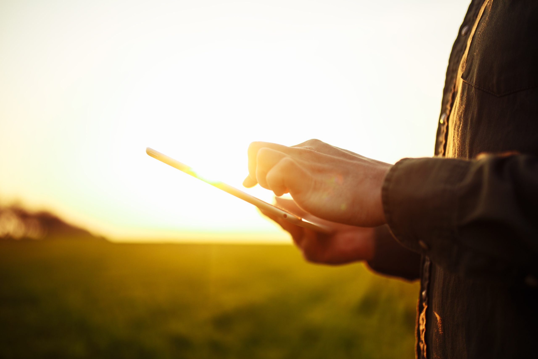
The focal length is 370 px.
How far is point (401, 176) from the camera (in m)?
0.40
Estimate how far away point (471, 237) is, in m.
0.36
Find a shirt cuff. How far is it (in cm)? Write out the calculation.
Position in the image: (423, 201)
Endpoints: (414, 249), (430, 158)
Size in pixels = √((430 − 414)² + (249 − 158)²) = 92 px
True size ≈ 9.5 cm
Depth = focal length × true size / size in pixels = 370 × 9.5 / 92 = 38.2 cm
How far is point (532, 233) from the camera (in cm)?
33.2
